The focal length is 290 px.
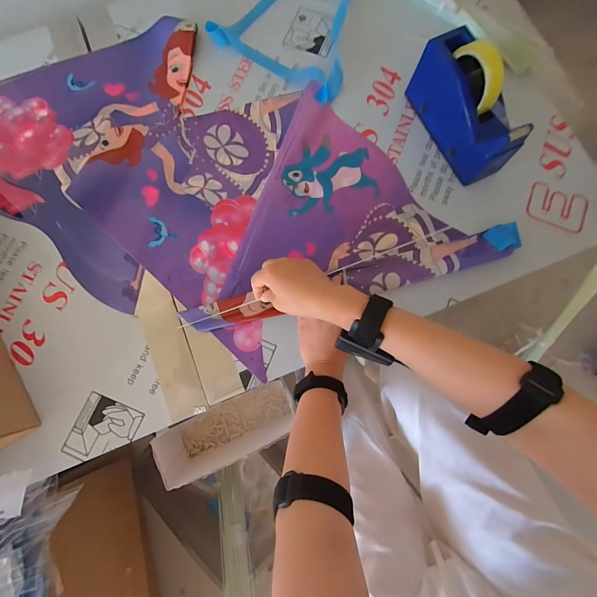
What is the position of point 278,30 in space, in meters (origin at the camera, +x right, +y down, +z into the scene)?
(-0.038, -0.515, 0.558)

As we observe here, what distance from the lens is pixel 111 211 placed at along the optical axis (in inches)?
18.93

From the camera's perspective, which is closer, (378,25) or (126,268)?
(126,268)

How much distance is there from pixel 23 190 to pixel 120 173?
172 millimetres

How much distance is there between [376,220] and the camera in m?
0.479

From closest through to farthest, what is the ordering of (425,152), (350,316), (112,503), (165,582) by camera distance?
1. (350,316)
2. (425,152)
3. (112,503)
4. (165,582)

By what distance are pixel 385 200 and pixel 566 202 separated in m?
0.307

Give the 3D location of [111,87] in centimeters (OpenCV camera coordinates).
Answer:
(-34.2, -38.5, 52.9)

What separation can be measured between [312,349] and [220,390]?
0.503 ft

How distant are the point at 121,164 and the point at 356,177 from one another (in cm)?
40.2

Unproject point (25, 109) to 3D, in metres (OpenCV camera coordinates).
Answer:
(-0.496, -0.344, 0.526)

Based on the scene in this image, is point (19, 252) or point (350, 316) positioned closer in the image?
point (350, 316)

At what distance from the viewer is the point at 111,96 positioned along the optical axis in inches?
20.72

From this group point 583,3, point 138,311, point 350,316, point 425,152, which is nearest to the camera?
point 350,316

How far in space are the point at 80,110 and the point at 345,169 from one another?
486mm

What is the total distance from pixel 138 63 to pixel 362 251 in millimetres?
540

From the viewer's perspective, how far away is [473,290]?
439mm

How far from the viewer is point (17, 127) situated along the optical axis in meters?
0.523

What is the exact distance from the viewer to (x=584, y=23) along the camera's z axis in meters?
1.243

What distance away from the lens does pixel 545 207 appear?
49.1 centimetres

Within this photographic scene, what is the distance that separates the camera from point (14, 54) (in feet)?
1.787

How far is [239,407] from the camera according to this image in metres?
0.533
